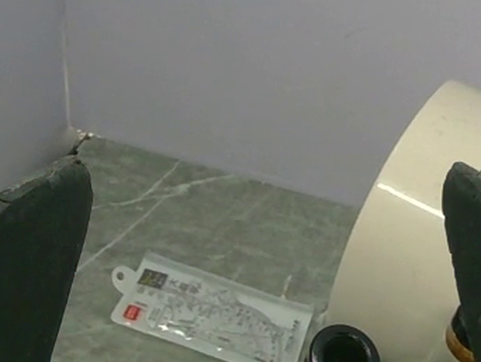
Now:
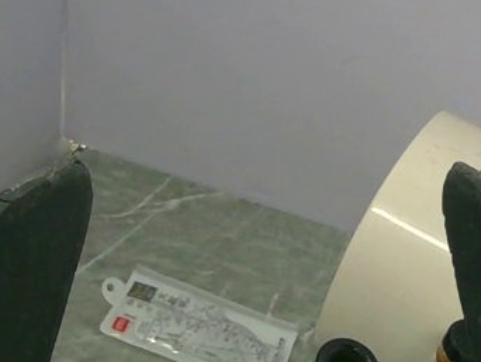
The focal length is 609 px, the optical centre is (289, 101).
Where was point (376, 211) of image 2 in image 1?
[383, 188]
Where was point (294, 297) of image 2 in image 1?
[308, 278]
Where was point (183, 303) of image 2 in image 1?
[194, 289]
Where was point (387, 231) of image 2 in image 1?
[395, 208]
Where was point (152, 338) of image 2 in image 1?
[164, 325]
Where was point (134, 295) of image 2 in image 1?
[144, 282]
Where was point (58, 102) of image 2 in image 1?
[61, 91]
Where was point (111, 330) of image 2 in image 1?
[123, 318]
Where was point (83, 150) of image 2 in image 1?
[91, 138]
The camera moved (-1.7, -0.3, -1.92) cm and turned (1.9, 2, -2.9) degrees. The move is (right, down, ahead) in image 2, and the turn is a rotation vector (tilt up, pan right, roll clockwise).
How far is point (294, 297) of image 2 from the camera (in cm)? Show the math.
Match in image 1: (308, 278)
Lens distortion: small
Corrected for the turn = (308, 278) rotated by (-1.9, -2, 2.9) degrees = (277, 300)
Shift in x = 277 - 294 = -17 px
Pixels from centre = 277 - 289 = -12 px
Depth = (focal length * move right - pixels from centre * move ahead) / shift = (609 * (-1.7) - (-12) * (-1.92)) / (-17) = (-1035.3 - 23.04) / (-17) = -1058.34 / (-17) = 62.3 cm
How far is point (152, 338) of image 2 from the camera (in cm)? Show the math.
Match in image 1: (164, 325)
Lens distortion: small
Corrected for the turn = (164, 325) rotated by (-1.9, -2, 2.9) degrees = (128, 343)
Shift in x = 128 - 152 = -24 px
Pixels from centre = 128 - 289 = -161 px
Depth = (focal length * move right - pixels from centre * move ahead) / shift = (609 * (-1.7) - (-161) * (-1.92)) / (-24) = (-1035.3 - 309.12) / (-24) = -1344.42 / (-24) = 56.0 cm
